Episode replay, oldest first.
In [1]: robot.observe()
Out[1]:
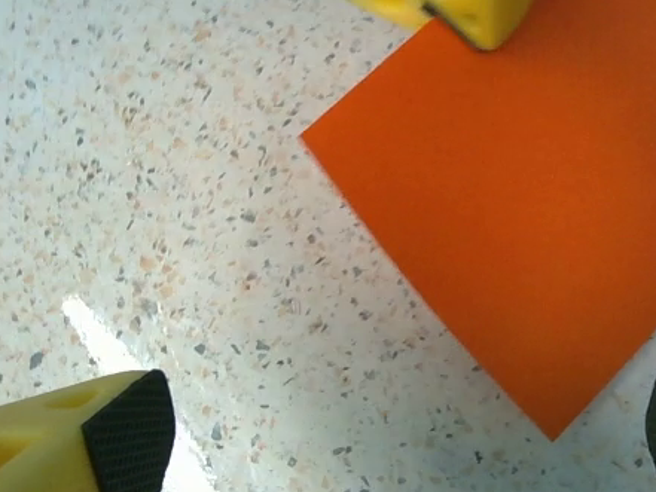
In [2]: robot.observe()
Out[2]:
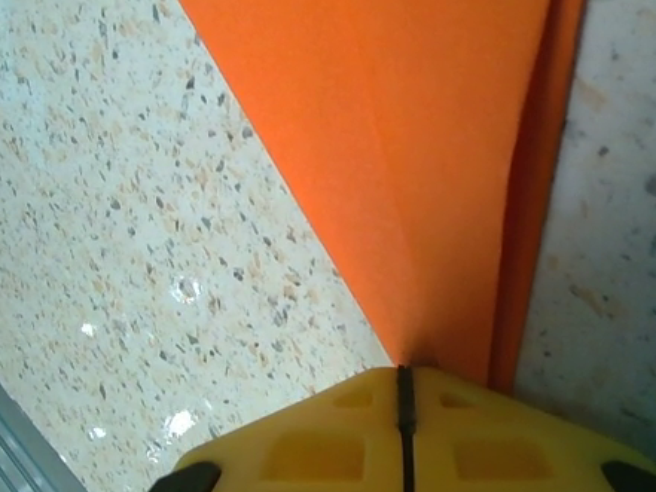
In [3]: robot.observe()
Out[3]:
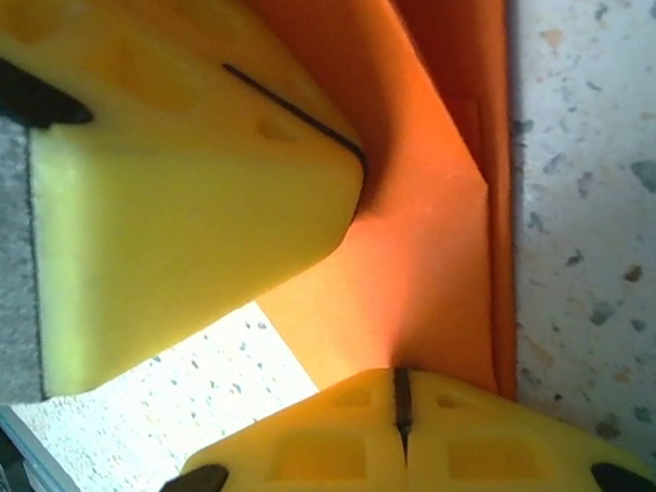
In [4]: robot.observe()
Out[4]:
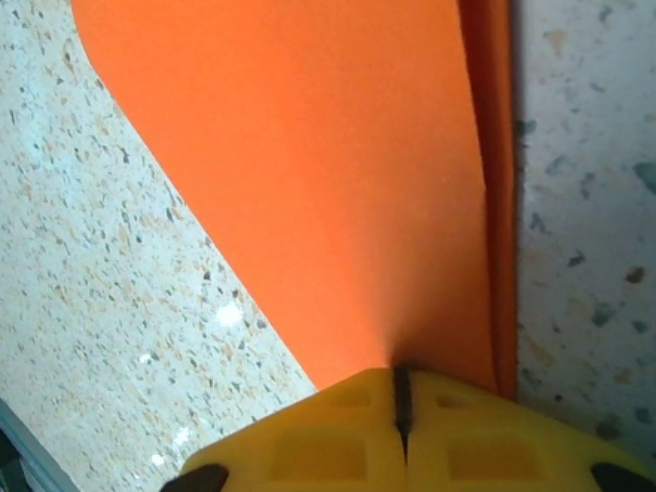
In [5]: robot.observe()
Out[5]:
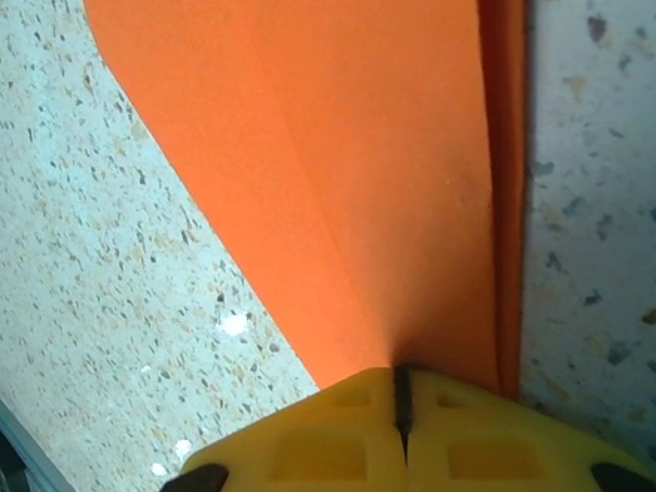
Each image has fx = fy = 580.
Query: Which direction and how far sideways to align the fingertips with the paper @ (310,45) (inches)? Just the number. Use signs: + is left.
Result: +0.5
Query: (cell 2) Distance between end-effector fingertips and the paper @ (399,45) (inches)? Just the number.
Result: 2.2
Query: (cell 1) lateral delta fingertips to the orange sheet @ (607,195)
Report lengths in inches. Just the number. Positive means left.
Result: -2.1
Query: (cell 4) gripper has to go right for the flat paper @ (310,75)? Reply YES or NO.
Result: NO.
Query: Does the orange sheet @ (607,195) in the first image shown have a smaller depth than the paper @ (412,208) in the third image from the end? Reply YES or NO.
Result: NO.
